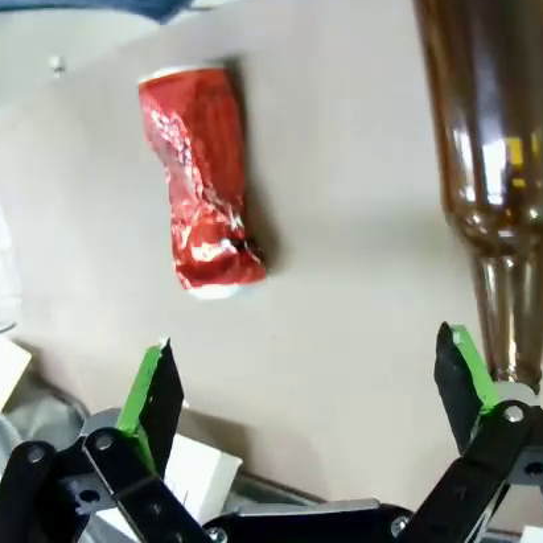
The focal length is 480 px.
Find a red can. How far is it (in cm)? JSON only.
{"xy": [188, 103], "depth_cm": 23.6}
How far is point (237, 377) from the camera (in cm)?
33.9
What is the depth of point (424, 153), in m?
0.219
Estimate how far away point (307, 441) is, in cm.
31.8
